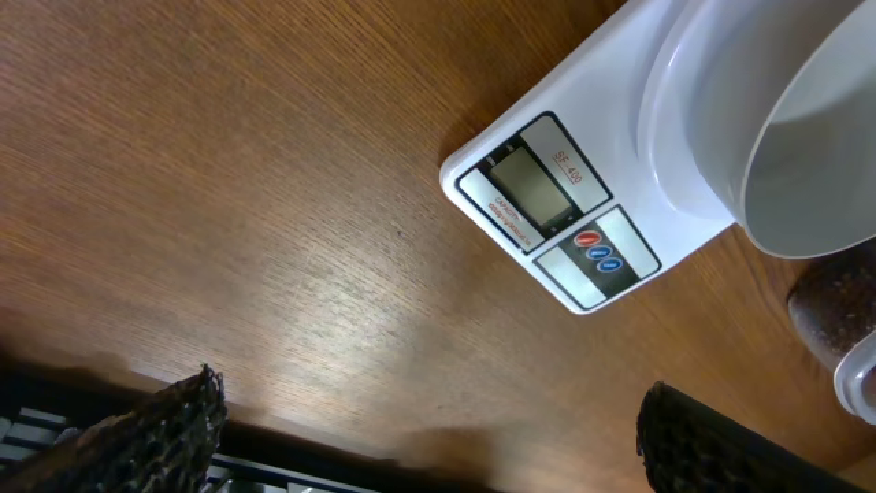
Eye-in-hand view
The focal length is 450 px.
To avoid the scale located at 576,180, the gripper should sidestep left.
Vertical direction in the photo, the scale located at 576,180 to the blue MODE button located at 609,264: down.
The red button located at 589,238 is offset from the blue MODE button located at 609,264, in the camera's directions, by 0.7 inches left, 0.6 inches up and 0.7 inches back.
